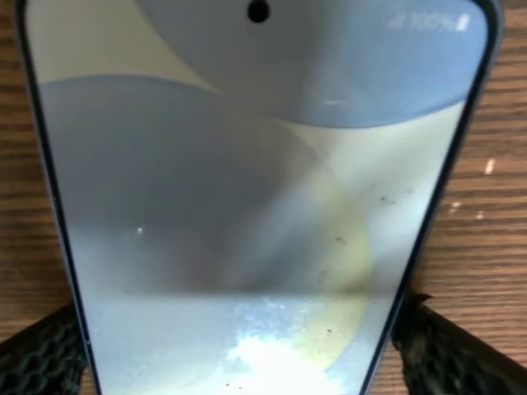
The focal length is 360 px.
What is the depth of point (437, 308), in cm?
9.5
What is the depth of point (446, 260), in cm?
8.7
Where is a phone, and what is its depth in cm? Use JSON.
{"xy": [253, 121], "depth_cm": 6.4}
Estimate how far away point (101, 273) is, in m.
0.081
